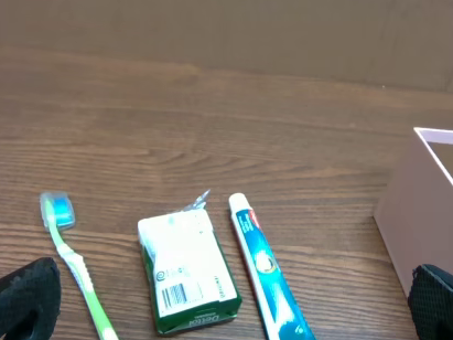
Q: Suppose the green packet @ (196, 298) and the toothpaste tube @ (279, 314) trade spots. Would the green packet @ (196, 298) then be the one farther right in the image?
A: yes
Q: Which side of the toothpaste tube is the green packet @ (196, 298) on, left or right?
A: left
